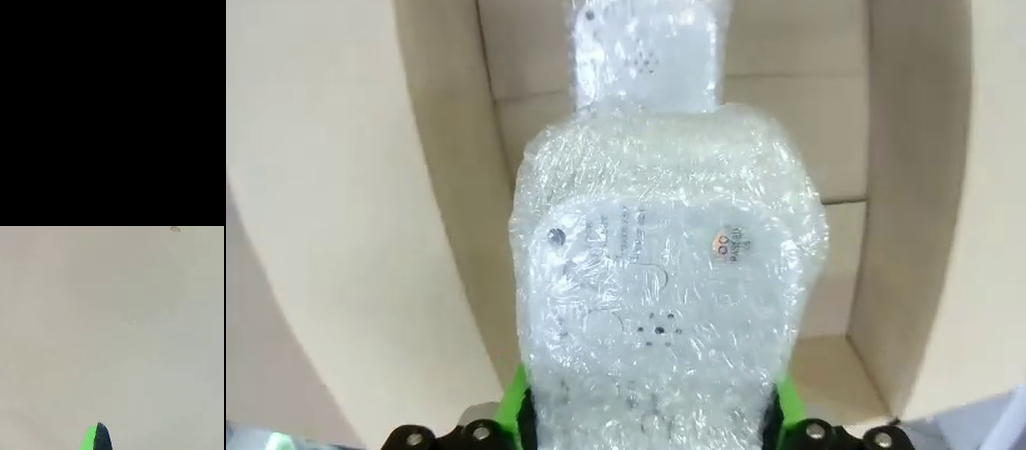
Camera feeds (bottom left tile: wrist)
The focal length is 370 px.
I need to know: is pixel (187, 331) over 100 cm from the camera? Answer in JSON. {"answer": false}
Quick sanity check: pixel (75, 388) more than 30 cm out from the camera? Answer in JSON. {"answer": true}
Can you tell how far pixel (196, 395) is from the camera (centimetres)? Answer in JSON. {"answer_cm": 48.8}
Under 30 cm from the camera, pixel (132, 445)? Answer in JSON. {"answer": false}
